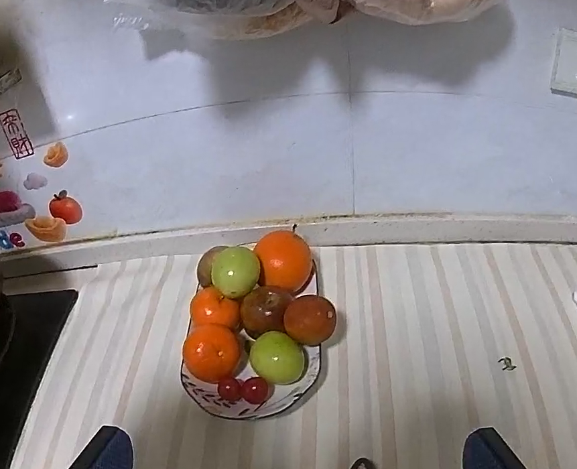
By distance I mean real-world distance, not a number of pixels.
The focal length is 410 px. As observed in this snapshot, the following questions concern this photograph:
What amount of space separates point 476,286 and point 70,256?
657 mm

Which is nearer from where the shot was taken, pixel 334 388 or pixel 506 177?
pixel 334 388

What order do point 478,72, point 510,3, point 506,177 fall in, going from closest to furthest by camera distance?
point 510,3
point 478,72
point 506,177

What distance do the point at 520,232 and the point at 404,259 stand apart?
0.203 metres

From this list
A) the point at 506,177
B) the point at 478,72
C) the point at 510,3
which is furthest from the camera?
the point at 506,177

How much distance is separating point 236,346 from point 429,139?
1.186 ft

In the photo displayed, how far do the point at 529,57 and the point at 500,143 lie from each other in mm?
133

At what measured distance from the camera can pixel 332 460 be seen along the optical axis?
1.216 feet

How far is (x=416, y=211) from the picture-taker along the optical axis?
0.597 m

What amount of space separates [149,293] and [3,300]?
233mm

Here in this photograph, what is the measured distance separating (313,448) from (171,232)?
39.7 centimetres

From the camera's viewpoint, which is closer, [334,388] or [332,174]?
[334,388]

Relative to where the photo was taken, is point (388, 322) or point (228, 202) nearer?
point (388, 322)

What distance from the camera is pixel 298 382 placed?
1.419ft

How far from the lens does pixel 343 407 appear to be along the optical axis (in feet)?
1.368

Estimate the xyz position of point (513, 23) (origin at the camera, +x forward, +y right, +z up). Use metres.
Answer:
(0.405, 0.264, 0.272)

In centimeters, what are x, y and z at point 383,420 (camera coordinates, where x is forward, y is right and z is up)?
(39.9, 10.2, -19.4)

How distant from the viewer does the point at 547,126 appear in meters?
0.485

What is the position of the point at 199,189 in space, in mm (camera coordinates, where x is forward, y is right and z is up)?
(594, -128, 67)

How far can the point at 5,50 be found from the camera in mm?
435

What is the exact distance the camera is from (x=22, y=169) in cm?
56.3

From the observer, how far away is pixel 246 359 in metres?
0.472

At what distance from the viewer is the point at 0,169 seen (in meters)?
0.561
